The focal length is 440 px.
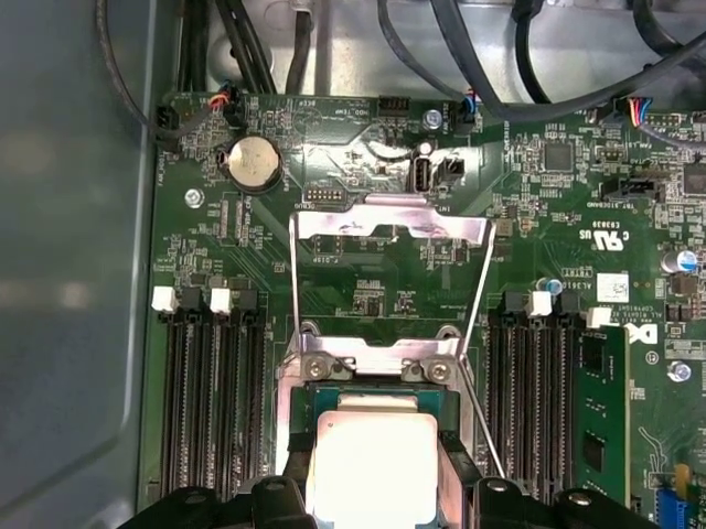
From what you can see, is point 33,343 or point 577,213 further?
point 577,213

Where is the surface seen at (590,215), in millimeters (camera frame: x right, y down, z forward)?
(97, -22, 176)

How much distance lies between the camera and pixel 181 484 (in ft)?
0.54

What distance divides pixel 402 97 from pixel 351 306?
8.6 centimetres

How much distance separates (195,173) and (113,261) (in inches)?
1.87

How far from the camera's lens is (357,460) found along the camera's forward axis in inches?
5.80

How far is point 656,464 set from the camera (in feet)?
0.56

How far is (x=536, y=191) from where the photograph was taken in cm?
17.6

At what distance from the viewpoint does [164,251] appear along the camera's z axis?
0.17 m

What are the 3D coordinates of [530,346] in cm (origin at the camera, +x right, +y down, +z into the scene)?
(6.9, 3.0, 16.8)

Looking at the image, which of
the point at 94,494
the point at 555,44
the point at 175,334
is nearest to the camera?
the point at 94,494

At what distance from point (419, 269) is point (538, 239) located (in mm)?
50

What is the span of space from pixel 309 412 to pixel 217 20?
0.570 ft

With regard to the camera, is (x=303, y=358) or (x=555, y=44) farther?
(x=555, y=44)

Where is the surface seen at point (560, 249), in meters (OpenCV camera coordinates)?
(0.084, -0.008, 0.175)

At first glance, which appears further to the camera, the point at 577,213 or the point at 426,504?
the point at 577,213

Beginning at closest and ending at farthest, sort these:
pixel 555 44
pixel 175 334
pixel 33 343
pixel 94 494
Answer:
pixel 33 343 < pixel 94 494 < pixel 175 334 < pixel 555 44

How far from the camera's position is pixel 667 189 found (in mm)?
177

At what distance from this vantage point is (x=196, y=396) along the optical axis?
6.54 inches

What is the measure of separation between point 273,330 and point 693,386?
0.17m

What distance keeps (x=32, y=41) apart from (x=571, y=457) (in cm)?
21.6

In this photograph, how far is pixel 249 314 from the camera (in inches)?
6.16

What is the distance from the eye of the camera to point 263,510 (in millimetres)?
91
